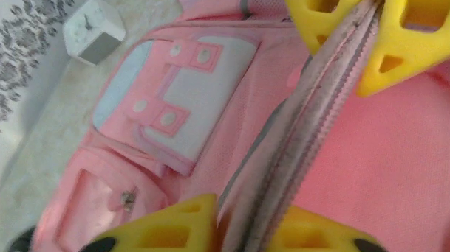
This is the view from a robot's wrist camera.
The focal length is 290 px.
axial distance tip to the white cube clock @ (94, 31) ... 36.1 centimetres
the white cube clock @ (94, 31) side-to-side offset ... left 20.7 centimetres
